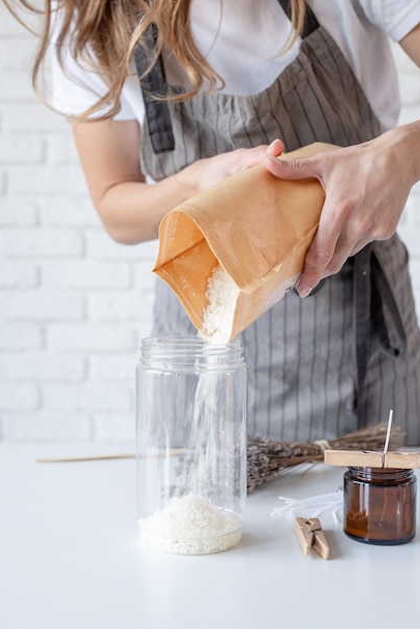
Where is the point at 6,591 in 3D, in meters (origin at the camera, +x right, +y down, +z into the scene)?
(-0.17, 0.23, 0.71)

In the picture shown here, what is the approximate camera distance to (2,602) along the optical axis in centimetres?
69

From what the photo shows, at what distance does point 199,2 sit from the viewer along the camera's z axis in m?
1.15

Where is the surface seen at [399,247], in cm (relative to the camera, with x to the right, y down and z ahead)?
(30, -10, 134)

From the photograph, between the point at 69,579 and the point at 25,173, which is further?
the point at 25,173

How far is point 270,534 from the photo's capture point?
85cm

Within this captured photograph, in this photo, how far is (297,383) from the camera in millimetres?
1298

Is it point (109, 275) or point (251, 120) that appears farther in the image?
point (109, 275)

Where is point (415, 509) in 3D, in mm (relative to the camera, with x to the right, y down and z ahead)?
(197, 187, 819)

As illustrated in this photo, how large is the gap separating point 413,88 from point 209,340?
4.47 feet

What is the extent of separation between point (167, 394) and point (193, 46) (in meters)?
0.47

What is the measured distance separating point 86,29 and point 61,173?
3.36 feet

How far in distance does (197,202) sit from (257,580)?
13.4 inches

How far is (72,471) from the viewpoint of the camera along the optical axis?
109 centimetres

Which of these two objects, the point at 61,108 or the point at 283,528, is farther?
the point at 61,108

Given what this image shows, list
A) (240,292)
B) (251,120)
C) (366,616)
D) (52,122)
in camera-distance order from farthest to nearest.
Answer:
(52,122) → (251,120) → (240,292) → (366,616)

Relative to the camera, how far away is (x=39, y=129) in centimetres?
212

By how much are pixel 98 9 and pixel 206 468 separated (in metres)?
0.62

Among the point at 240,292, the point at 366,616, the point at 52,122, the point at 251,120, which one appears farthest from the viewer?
the point at 52,122

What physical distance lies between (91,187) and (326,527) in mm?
739

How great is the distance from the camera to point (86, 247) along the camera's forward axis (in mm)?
2133

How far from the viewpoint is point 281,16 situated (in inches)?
45.5

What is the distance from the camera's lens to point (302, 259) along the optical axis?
2.91ft
